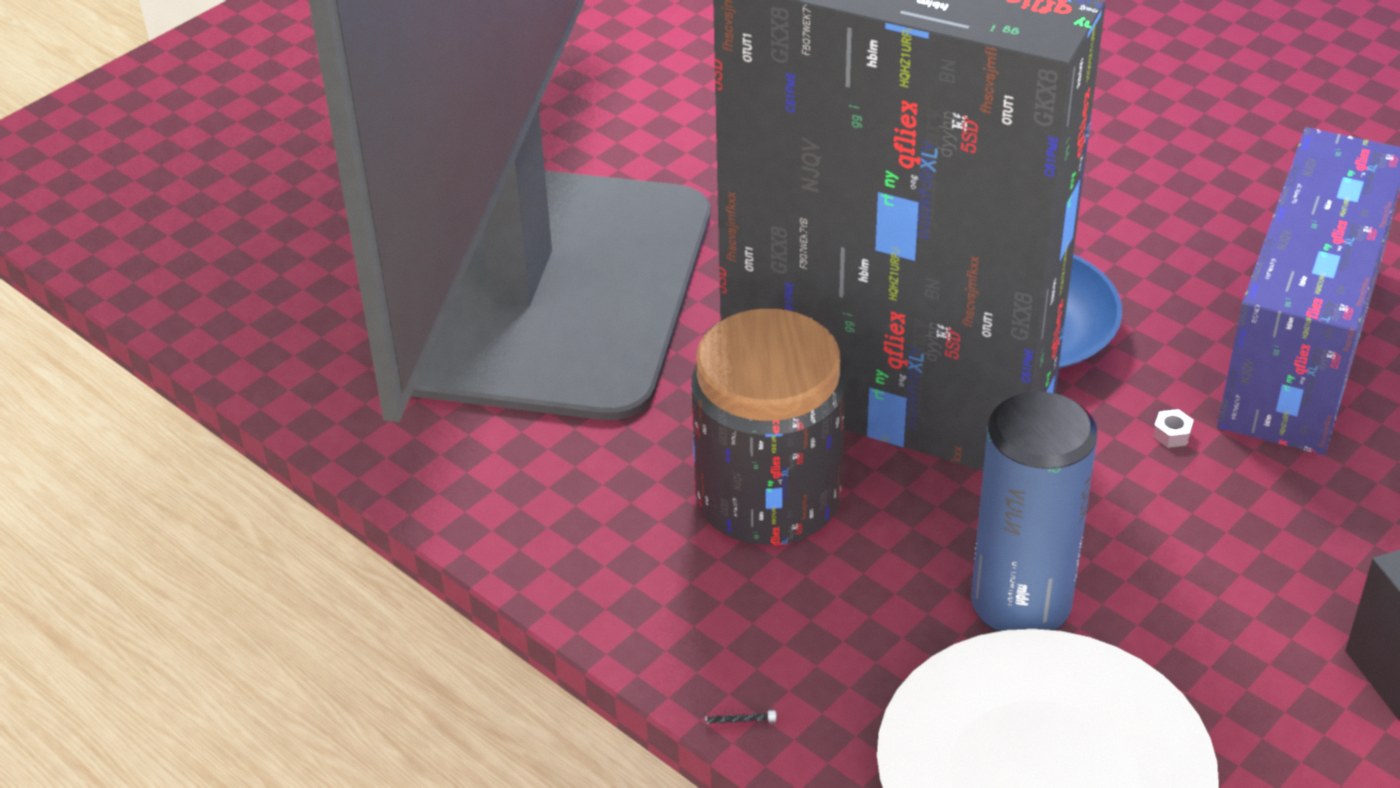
Depth-wise, of the spot at (690, 347) and the box @ (908, 194), the nearer is the box @ (908, 194).
Depth-wise, of the bolt @ (743, 718) and the spot at (1375, 73), the nearer is the bolt @ (743, 718).
Depth-wise, of the spot at (120, 627) and the spot at (1003, 776), the nearer is the spot at (1003, 776).
From the viewpoint of this photo, the nut @ (1173, 422) is 1.19 m away.
The distance between the lens and the spot at (1137, 621) is 1.09 m.
The distance from the camera to the spot at (1323, 369) is 1.13 m.
